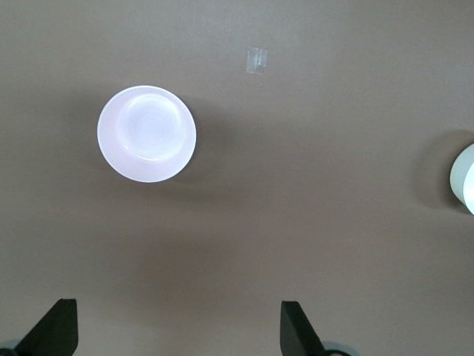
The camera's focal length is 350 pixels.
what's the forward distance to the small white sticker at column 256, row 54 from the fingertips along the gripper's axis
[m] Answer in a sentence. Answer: The approach-axis offset between the TCP and the small white sticker at column 256, row 54 is 0.287 m.
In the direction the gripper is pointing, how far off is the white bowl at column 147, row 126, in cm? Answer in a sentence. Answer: To be level with the white bowl at column 147, row 126, the gripper must still advance 30.8 cm.
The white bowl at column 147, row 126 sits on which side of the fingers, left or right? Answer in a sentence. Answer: The side of the gripper that the white bowl at column 147, row 126 is on is the left.
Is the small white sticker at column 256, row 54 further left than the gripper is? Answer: no
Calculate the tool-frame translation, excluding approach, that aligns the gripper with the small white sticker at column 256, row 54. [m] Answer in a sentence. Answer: Aligning the claw with the small white sticker at column 256, row 54 in the tool frame takes 0.077 m right and 0.191 m up.
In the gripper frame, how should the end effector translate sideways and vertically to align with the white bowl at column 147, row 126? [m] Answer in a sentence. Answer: The sideways and vertical offset from the gripper's axis to the white bowl at column 147, row 126 is 0.064 m left and 0.103 m up.
